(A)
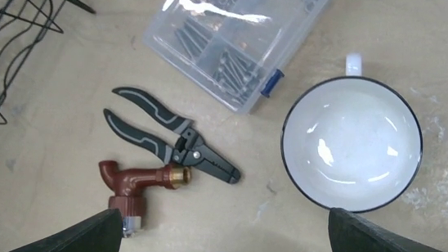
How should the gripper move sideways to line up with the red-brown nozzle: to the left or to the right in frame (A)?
Left.
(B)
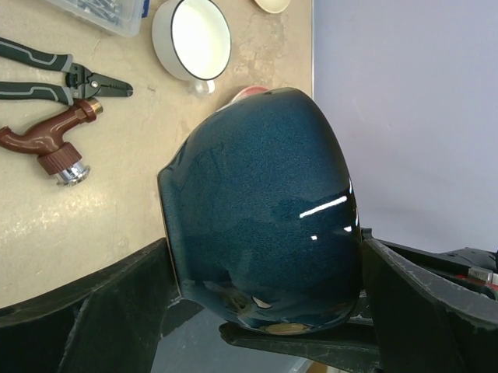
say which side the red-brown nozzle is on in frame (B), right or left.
Left.
